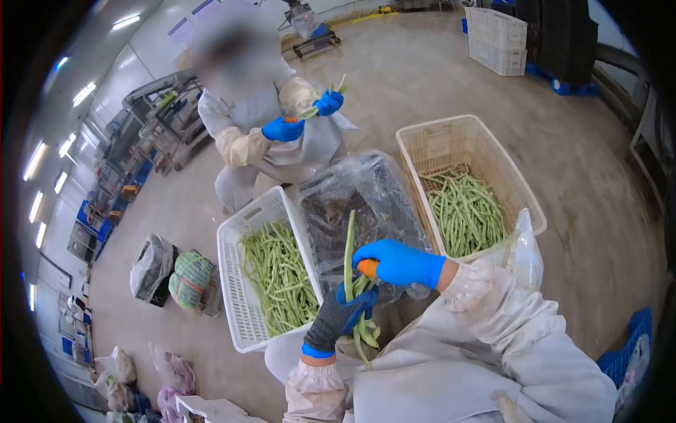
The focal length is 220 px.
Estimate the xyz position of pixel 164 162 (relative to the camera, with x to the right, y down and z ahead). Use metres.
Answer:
(-3.361, -1.090, 2.678)

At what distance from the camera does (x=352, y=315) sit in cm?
31.7

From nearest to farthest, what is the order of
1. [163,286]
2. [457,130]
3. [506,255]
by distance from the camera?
[506,255], [457,130], [163,286]

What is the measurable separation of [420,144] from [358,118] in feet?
2.662

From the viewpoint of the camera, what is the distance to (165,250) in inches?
49.73

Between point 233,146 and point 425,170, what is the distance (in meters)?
0.932

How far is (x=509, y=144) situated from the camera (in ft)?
3.789

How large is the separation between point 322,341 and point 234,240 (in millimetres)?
877

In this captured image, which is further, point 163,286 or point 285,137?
point 163,286

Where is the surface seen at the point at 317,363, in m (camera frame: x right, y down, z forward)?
(-0.055, 0.225, 0.294)

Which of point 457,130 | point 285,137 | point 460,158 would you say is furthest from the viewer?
point 460,158

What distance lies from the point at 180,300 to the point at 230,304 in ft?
1.823

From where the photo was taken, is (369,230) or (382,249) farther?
(369,230)

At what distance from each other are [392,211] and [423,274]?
549 millimetres

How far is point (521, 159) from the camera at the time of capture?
1056 mm

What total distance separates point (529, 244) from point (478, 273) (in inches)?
9.47

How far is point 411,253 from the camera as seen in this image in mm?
308

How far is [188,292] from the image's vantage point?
0.903m

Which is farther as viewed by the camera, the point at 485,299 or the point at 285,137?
the point at 285,137

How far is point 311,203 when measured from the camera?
85.4 centimetres

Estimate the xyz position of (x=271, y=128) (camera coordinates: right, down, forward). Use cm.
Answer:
(-26.7, -31.2, 63.6)

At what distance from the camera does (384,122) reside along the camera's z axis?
4.996 ft

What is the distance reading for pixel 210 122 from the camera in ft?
2.180
